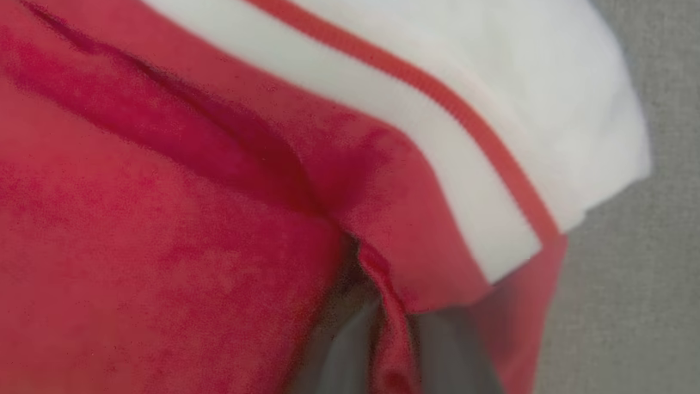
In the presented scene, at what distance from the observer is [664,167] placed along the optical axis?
12.4 centimetres

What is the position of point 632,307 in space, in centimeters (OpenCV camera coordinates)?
(9.3, 3.7, 12.6)

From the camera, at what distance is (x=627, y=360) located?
126mm

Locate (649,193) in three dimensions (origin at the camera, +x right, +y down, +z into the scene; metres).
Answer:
(0.098, -0.001, 0.125)

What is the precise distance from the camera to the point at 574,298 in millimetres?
125

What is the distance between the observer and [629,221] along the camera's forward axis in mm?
125

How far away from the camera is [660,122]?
0.407 ft

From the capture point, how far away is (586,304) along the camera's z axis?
0.410ft

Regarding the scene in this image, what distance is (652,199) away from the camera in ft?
0.409

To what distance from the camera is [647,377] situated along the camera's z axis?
0.127 metres

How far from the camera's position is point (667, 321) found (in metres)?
0.126

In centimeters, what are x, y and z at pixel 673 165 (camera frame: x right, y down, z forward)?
(10.8, -1.1, 12.5)
